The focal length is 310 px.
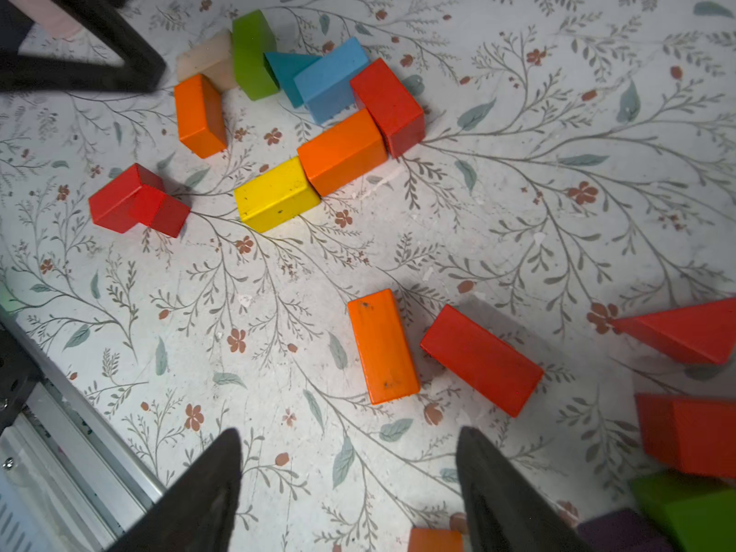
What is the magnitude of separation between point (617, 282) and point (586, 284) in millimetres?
16

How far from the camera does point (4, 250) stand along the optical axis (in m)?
0.324

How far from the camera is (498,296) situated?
0.679 feet

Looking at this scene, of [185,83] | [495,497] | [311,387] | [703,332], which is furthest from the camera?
[185,83]

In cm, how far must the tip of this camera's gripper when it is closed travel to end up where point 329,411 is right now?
12.8

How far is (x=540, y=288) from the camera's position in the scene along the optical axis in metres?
0.203

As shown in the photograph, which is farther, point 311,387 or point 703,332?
point 311,387

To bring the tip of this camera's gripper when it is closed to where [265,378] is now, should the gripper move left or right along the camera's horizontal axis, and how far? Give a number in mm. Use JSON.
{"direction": "left", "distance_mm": 74}

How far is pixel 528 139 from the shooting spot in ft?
0.735

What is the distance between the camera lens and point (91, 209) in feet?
0.878

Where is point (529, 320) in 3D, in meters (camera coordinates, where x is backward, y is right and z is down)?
(-0.200, 0.101, 0.026)

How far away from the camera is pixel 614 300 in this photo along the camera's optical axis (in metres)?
0.193

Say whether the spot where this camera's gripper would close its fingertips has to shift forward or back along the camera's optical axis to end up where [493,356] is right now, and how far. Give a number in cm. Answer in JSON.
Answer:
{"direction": "forward", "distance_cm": 7.9}

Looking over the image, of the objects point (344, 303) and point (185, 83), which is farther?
point (185, 83)

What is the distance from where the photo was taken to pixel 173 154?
29.8 centimetres

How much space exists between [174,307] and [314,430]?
0.513 feet

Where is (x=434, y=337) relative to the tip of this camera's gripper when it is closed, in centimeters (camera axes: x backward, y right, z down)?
(-8.7, 4.2, -1.6)

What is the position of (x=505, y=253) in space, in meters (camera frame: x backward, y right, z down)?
(-0.212, 0.091, -0.014)

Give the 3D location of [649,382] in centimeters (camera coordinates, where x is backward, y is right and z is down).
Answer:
(-18.1, 15.7, 5.5)

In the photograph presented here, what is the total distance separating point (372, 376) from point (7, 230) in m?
0.448

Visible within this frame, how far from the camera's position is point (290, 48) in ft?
0.962

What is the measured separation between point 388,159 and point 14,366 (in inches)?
15.25

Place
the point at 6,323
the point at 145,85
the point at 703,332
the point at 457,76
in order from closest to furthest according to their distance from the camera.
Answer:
1. the point at 145,85
2. the point at 703,332
3. the point at 457,76
4. the point at 6,323

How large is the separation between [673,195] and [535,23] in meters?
0.154

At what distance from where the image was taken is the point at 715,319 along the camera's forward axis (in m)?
0.157

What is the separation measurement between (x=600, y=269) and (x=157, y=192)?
1.091 feet

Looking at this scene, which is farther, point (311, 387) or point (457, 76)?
point (457, 76)
